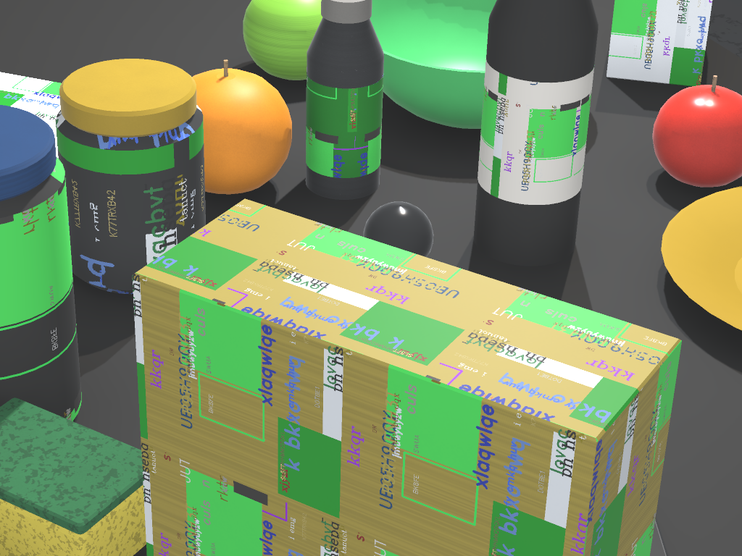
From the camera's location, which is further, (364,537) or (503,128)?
(503,128)

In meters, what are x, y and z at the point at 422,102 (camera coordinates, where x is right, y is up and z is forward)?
(0.033, 0.113, 1.064)

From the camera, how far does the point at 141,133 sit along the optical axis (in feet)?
2.818

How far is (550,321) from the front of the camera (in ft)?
1.716

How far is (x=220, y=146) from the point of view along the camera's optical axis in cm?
96.9

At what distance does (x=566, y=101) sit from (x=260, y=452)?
411 millimetres

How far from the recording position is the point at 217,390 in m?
0.544

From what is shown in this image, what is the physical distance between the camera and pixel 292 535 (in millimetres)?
556

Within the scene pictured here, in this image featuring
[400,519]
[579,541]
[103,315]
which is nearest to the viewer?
[579,541]

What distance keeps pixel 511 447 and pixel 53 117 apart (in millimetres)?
614

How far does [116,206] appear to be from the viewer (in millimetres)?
876

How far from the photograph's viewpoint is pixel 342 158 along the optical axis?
99.8cm

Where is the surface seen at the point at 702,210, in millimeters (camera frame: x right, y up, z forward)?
(197, 40, 979)

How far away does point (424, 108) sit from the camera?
107.0 cm

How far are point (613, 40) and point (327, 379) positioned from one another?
27.87 inches

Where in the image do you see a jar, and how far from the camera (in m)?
(130,166), 0.864 m

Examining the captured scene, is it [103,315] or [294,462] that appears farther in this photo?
[103,315]

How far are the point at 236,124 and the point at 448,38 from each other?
26.1 cm
